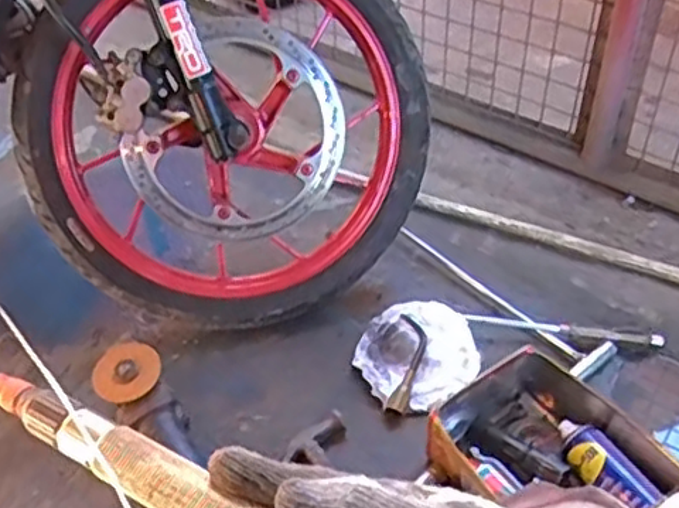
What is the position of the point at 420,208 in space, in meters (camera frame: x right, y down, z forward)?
(0.134, -0.075, 1.303)

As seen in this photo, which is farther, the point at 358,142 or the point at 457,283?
the point at 358,142

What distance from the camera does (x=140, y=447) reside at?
1.300ft

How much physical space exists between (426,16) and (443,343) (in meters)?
0.670

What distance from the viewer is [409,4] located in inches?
57.05

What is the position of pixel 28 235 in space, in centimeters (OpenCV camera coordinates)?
(-54.0, -3.2, 137.5)

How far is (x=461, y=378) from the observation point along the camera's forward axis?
3.434ft

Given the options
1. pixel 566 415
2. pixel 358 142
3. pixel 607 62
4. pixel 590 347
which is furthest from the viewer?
pixel 358 142

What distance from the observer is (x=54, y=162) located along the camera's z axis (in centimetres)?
103.8

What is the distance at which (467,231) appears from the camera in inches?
49.73

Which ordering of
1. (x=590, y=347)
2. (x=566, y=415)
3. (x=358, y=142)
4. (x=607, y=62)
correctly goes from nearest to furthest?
(x=566, y=415), (x=590, y=347), (x=607, y=62), (x=358, y=142)

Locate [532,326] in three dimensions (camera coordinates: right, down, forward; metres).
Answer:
(0.274, 0.102, 1.121)

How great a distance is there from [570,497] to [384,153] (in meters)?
0.789

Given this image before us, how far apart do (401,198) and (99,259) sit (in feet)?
1.400

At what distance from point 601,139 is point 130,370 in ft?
2.832

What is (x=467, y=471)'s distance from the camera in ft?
2.841

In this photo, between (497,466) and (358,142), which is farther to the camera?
(358,142)

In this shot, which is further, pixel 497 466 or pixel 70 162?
pixel 70 162

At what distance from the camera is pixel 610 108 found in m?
1.291

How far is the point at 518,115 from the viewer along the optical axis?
4.698 ft

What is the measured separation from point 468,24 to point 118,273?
760mm

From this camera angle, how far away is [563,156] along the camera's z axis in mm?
1398

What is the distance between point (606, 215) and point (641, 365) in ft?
1.030
